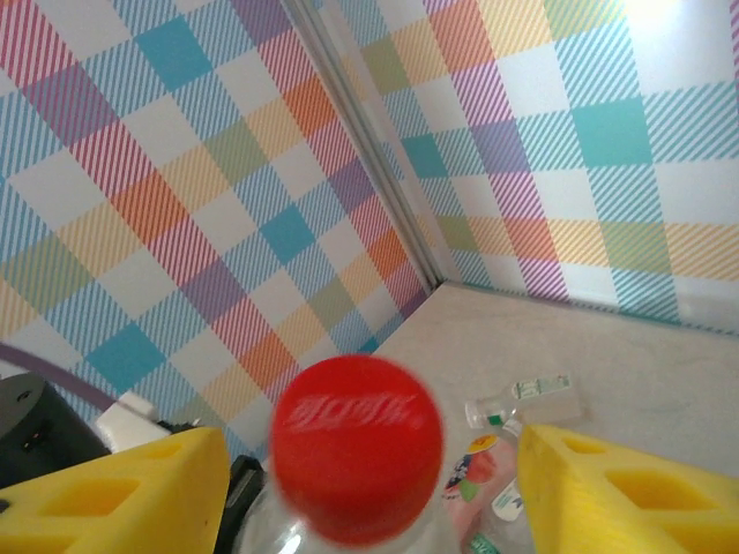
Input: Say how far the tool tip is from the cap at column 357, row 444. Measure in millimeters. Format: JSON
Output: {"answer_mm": 16}
